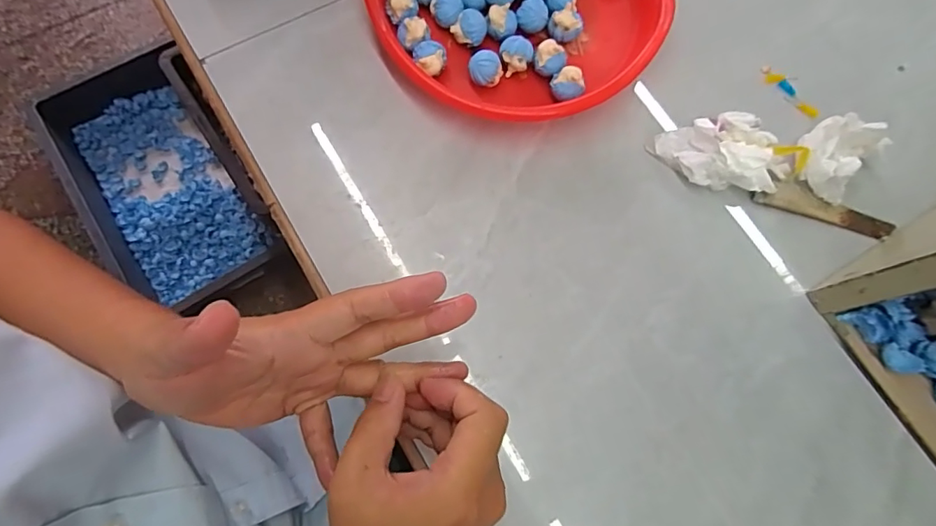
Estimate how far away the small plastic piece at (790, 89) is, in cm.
45.4
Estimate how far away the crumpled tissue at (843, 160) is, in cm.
41.6
